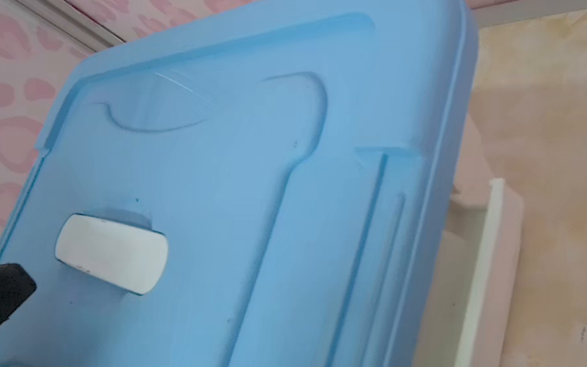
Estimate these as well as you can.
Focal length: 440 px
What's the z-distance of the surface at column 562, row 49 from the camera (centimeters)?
~28.8cm
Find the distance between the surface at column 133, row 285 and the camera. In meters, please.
~0.195m
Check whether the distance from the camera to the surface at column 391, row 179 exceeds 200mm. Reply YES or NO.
NO
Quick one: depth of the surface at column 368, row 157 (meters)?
~0.132m
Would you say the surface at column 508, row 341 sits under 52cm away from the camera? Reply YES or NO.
YES
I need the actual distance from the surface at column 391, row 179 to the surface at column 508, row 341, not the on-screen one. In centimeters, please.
~17.8cm
